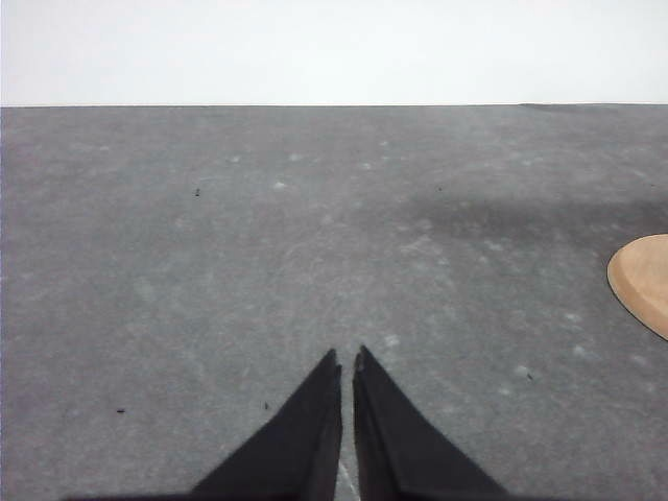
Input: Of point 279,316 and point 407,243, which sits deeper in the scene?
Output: Between point 279,316 and point 407,243, the more distant from the lens is point 407,243.
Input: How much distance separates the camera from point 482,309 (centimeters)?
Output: The distance from the camera to point 482,309 is 32.1 cm.
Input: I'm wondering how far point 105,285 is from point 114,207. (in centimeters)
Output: A straight line from point 114,207 to point 105,285 would be 12.1 cm long.
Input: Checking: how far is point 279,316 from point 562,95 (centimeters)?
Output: In the real scene, point 279,316 and point 562,95 are separated by 63.7 cm, point to point.
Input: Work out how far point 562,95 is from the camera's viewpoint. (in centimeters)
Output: Point 562,95 lies at roughly 73.8 cm from the camera.
